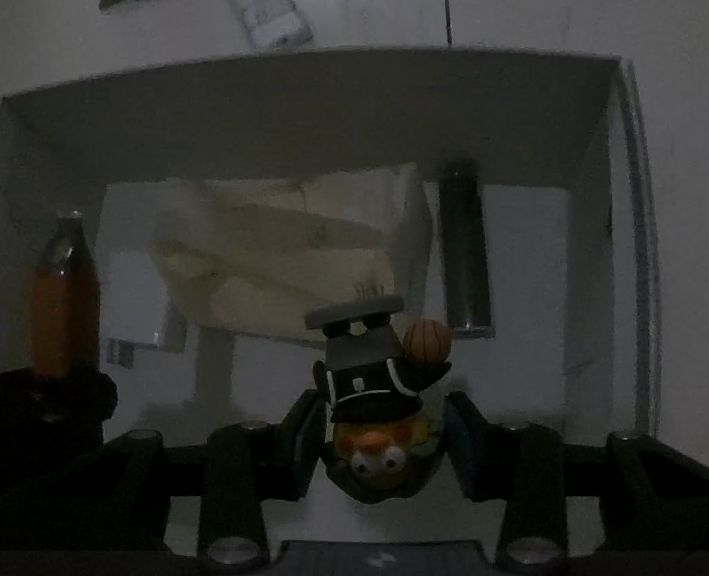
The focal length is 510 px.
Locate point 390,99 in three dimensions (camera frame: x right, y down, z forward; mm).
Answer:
(17, -94, 241)

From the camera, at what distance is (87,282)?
0.22m

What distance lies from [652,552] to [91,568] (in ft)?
0.23

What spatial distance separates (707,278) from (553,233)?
0.400ft

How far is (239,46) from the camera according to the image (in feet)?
1.30

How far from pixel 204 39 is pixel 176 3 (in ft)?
0.26

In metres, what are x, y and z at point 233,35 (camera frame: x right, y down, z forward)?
(-0.110, -0.222, 0.402)

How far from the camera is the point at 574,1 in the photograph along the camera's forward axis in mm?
361

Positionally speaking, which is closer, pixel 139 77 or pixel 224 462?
pixel 224 462

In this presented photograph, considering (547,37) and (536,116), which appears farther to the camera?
(547,37)

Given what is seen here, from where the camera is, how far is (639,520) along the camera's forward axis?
0.06 meters

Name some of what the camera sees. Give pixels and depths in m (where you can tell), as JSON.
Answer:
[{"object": "dark metal cylinder", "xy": [465, 247], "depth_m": 0.293}, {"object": "flat beige cloth bag", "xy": [283, 261]}, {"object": "small basketball", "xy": [428, 343]}]

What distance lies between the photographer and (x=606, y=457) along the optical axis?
0.09 m

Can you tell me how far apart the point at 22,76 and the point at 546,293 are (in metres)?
0.57

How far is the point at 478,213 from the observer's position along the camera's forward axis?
300 mm

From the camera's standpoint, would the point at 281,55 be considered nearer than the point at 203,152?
Yes

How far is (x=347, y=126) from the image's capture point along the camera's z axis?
0.27 meters

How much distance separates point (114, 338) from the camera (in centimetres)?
33.5
